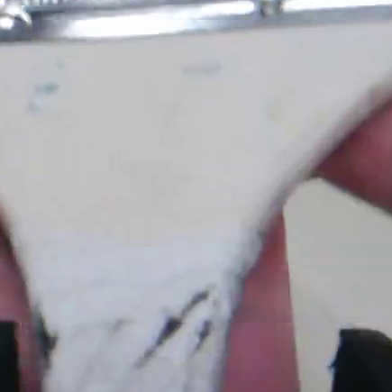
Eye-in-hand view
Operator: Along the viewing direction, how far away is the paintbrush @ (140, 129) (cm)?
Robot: 11.7 centimeters
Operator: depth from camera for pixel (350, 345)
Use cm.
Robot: 11.1 centimeters
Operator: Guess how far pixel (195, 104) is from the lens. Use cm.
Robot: 11.7 centimeters
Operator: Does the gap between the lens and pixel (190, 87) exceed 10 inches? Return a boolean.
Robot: false
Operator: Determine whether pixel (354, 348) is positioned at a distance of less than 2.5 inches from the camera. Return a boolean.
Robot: false
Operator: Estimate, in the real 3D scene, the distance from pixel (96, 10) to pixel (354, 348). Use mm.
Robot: 64 millimeters
